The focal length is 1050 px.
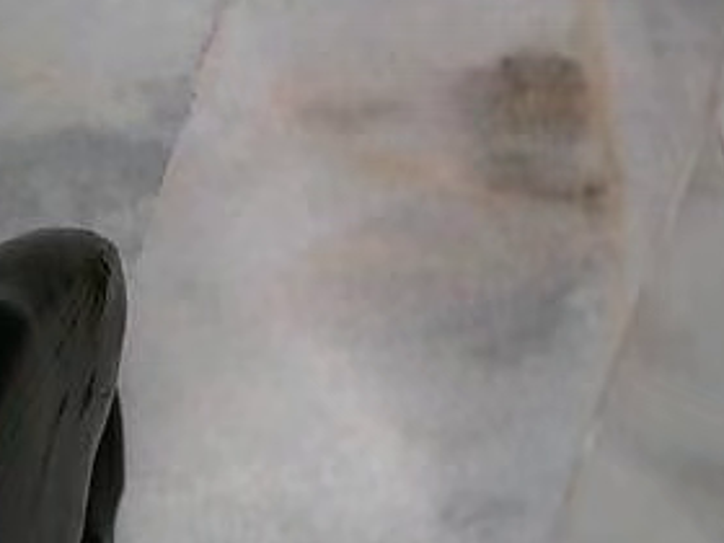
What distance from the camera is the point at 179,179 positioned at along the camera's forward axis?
25.49 inches

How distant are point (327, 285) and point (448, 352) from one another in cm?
9.2

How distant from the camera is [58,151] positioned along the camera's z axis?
636 mm

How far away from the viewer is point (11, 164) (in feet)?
2.073

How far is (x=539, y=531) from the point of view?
2.368ft

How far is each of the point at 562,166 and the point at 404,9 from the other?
0.479 feet

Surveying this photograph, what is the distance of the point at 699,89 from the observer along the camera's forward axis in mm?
702

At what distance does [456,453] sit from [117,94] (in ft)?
1.051

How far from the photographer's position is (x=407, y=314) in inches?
26.89

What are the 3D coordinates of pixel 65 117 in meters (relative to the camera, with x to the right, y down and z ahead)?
(-0.184, -0.096, 0.636)

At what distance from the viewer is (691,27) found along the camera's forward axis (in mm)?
703

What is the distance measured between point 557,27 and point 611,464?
297 mm

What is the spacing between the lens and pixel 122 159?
0.642 meters

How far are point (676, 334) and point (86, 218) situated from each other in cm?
40.0

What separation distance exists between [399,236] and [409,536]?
0.660 feet

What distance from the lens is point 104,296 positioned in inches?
3.77

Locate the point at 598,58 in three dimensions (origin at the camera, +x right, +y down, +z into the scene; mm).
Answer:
(155, -142, 693)

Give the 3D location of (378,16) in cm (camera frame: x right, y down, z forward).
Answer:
(1.0, -16.3, 66.4)
